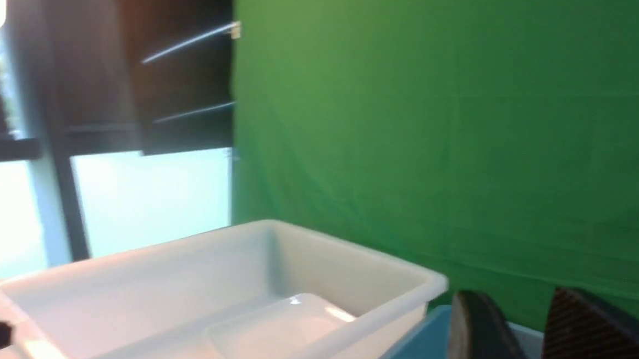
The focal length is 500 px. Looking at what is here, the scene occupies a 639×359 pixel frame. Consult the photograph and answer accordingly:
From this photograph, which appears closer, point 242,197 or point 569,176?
point 569,176

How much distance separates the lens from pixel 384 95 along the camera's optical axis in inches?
32.46

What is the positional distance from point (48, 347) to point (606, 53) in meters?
0.71

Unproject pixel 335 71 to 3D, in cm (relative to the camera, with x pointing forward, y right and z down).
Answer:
(88.5, 2.8, -19.1)

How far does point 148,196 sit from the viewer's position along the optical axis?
4.370 ft

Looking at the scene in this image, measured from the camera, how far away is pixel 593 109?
2.041 feet

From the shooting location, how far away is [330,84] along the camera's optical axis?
89.6cm

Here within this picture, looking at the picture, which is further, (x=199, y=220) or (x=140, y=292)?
(x=199, y=220)

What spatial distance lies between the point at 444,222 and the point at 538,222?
0.477ft

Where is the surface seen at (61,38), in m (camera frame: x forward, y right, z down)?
(1.132, -0.565, -0.310)

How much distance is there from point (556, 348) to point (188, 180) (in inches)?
54.03

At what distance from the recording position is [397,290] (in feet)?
2.60

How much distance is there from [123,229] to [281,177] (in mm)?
524

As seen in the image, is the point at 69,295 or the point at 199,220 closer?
the point at 69,295

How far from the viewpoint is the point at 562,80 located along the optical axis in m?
0.64

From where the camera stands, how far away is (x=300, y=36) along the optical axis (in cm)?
92.7

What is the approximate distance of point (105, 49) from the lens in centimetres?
120.0

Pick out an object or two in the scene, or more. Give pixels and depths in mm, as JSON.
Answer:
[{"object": "green backdrop", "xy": [444, 125], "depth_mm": 761}]
